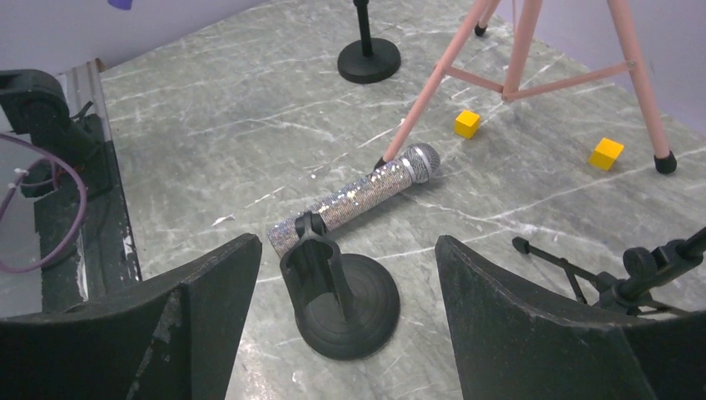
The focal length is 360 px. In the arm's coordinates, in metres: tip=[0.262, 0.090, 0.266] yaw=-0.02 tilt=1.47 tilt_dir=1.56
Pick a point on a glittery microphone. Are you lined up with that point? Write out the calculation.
Glittery microphone: pixel (358, 200)
Where the gripper would land if lowered straight down: (387, 361)
Offset right in the picture ≈ -0.025 m
Offset up in the picture ≈ 0.175 m
Picture right, in the arm's axes = (cos(yaw), sin(yaw)) = (cos(-0.02), sin(-0.02)) = (1.000, -0.020)
Picture up, in the arm's axes = (-sin(yaw), cos(yaw)) = (0.020, 1.000)
Move = offset right · picture right + offset up · picture up = -0.025 · (1.000, -0.020) + 0.175 · (0.020, 1.000) = (-0.022, 0.175) m
Goal = tip + move = (0.262, 0.090) + (-0.022, 0.175) = (0.240, 0.265) m
Length of the move = √((-0.022)² + 0.175²) = 0.176 m
Lined up (within 0.02 m)? 0.176 ≥ 0.02, so no
